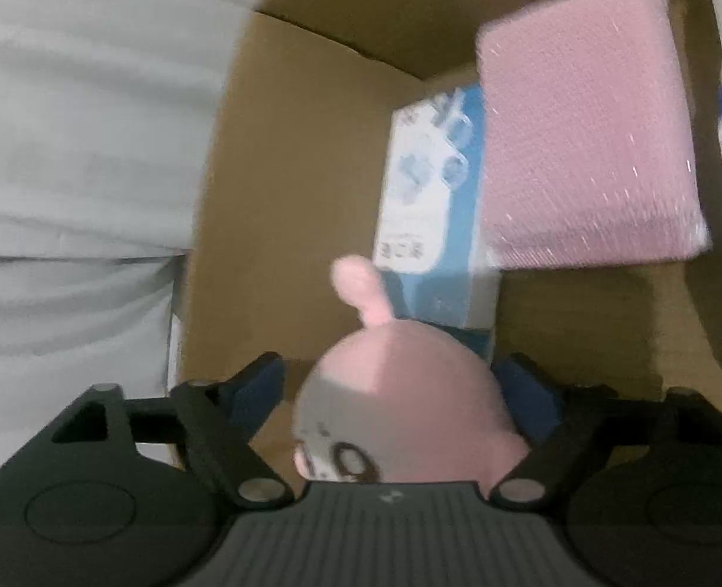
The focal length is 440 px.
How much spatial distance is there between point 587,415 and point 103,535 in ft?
0.296

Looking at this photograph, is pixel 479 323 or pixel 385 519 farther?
pixel 479 323

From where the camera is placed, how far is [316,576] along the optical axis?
0.141ft

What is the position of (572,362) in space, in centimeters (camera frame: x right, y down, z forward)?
(8.2, 2.7, 15.7)

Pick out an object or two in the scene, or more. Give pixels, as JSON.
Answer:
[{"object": "blue-and-white tissue pack", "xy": [433, 180]}, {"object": "pink pack", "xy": [587, 133]}]

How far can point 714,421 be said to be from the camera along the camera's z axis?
0.066 metres

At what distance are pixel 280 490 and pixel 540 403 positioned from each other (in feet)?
0.240

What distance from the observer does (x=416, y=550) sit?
47 mm

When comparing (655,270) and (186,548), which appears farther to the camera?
(655,270)

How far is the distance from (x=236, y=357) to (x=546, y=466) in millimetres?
192

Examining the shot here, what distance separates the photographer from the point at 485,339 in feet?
0.598

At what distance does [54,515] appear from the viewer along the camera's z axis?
0.045 m

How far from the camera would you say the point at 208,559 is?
45 millimetres

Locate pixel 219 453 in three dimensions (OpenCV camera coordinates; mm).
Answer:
(-25, 28, 71)

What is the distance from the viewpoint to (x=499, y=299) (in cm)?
18.8

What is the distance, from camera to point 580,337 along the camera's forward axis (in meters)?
0.155

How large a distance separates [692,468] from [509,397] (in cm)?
7.6

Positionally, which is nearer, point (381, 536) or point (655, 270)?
point (381, 536)
